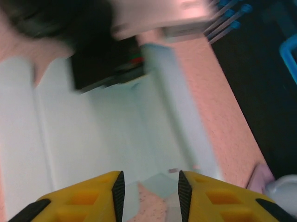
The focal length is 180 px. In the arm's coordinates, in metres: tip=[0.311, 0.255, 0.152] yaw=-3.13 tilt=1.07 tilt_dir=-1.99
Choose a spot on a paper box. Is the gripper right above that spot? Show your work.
Paper box: at (93, 134)
Where the gripper would land: (72, 192)
Gap right in the picture ≈ 0.014 m
Gap up in the picture ≈ 0.070 m
Picture right, in the arm's axes = (cos(yaw), sin(yaw)) = (cos(-3.13), sin(-3.13)) = (-1.000, -0.012)
Picture up, in the arm's axes = (-sin(yaw), cos(yaw)) = (0.012, -1.000)
Move = gap right × picture right + gap up × picture up = 0.014 × (-1.000, -0.012) + 0.070 × (0.012, -1.000) = (-0.013, -0.070) m
New position = tip + move = (0.311, 0.255) + (-0.013, -0.070) = (0.298, 0.185) m
Distance to move = √((-0.013)² + (-0.070)²) = 0.071 m
Lined up (within 0.02 m)? 0.071 ≥ 0.02, so no
